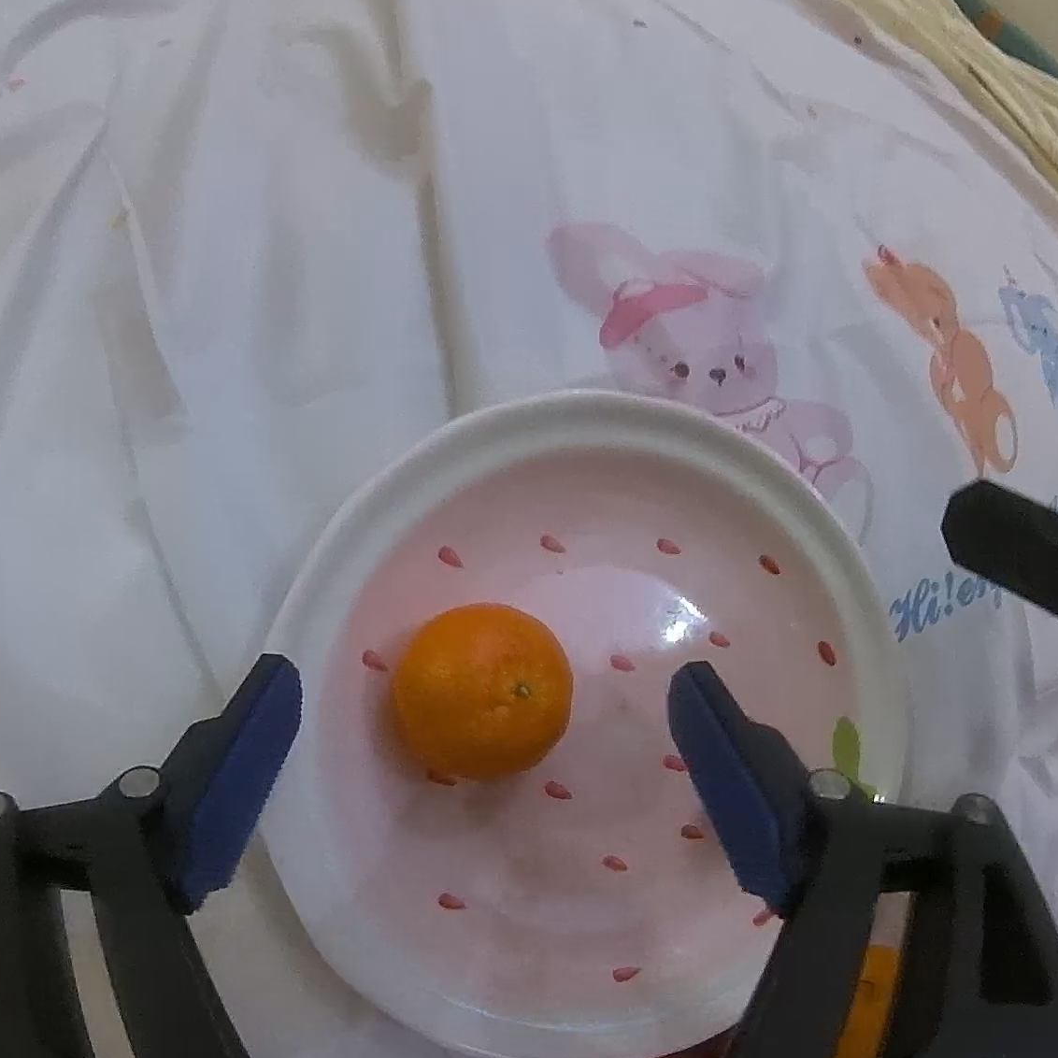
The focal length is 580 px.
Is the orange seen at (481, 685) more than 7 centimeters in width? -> No
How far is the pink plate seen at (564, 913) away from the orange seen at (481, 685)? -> 8.1 centimeters
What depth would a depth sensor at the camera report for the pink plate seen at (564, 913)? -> 13.8 centimeters
